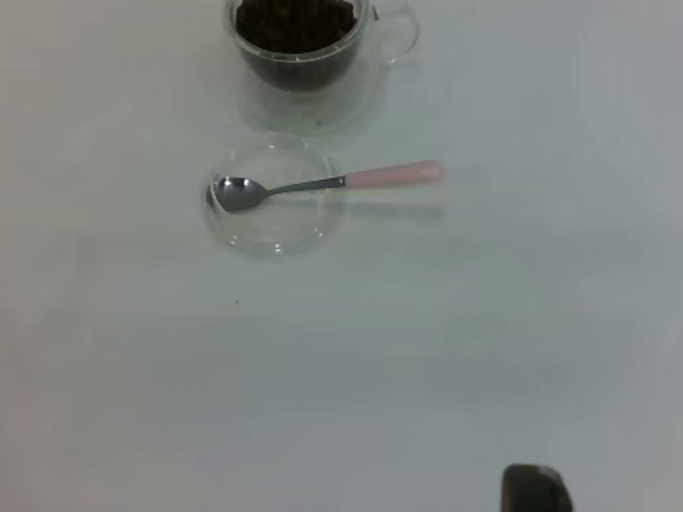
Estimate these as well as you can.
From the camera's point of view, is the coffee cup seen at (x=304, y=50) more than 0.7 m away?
No.
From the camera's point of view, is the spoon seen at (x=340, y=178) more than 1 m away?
No.
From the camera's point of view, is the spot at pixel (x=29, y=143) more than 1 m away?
No.
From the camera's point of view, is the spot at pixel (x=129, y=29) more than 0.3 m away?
Yes.
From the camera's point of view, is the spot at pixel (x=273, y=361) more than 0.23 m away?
Yes.
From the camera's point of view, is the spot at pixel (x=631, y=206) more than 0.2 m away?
Yes.
